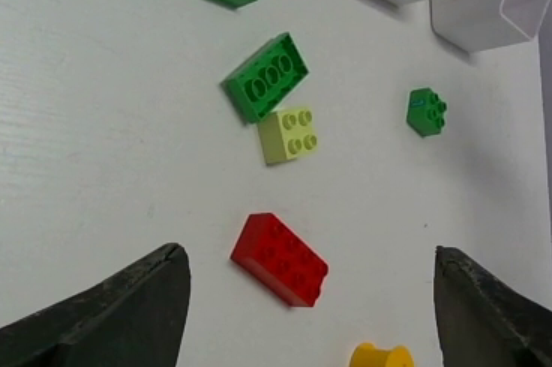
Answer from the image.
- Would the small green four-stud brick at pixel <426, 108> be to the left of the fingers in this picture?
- No.
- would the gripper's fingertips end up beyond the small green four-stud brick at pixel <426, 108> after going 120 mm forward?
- No.
